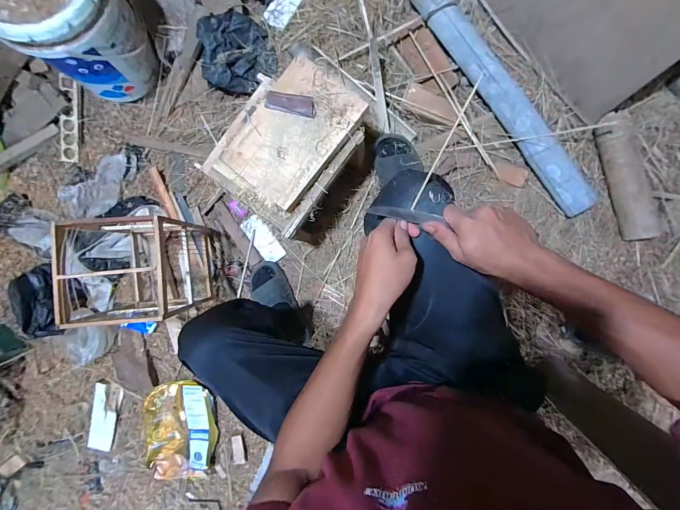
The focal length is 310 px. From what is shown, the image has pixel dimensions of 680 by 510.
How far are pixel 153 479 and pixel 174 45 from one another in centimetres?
133.3

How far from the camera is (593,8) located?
2.383ft

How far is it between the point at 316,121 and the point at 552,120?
665mm

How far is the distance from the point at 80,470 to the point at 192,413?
43.4cm

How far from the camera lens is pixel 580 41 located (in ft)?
2.536

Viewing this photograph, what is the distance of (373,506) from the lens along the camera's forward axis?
0.738 feet

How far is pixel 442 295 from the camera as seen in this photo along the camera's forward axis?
0.436 meters

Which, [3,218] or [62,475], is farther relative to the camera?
[62,475]

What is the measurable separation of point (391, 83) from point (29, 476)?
1.684m

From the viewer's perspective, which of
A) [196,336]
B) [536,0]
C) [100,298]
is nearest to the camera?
[196,336]

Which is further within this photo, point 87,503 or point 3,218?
point 87,503

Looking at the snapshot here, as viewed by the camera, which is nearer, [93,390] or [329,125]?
[329,125]

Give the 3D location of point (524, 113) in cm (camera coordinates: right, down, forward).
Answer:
(47.9, -36.9, 80.8)

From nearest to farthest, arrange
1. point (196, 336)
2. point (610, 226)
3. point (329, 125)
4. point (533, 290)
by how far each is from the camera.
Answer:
point (533, 290) → point (196, 336) → point (329, 125) → point (610, 226)

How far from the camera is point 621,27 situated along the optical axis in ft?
2.337

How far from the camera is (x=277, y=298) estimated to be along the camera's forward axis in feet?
3.083

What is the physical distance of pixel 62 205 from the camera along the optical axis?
3.176ft

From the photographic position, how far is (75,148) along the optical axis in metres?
1.019

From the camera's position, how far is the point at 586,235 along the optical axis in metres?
0.867

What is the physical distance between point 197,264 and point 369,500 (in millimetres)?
916

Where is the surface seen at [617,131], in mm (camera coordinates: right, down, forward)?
(708, -317, 795)

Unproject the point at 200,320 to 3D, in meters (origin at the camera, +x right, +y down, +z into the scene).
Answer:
(-0.233, 0.109, 0.525)

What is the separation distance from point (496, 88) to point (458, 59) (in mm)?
137
